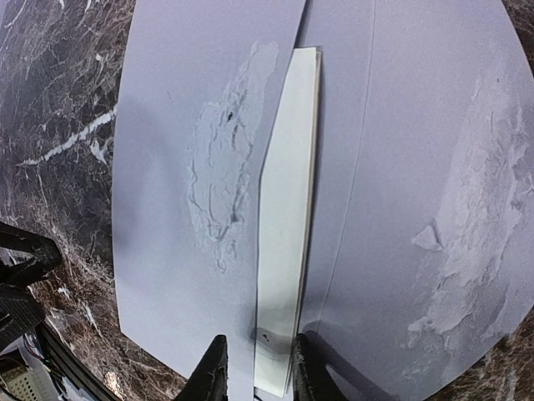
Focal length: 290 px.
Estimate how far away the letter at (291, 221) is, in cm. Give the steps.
Physical size: about 1.8 cm
Opposite edges: (258, 219), (311, 223)
Apparent size = sqrt((311 - 258)^2 + (223 - 219)^2) = 53 px
Distance = focal length * physical size / apparent size = 290 * 1.8 / 53 = 9.8 cm
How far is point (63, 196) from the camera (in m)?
0.168
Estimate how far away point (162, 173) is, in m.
0.115
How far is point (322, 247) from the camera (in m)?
0.086
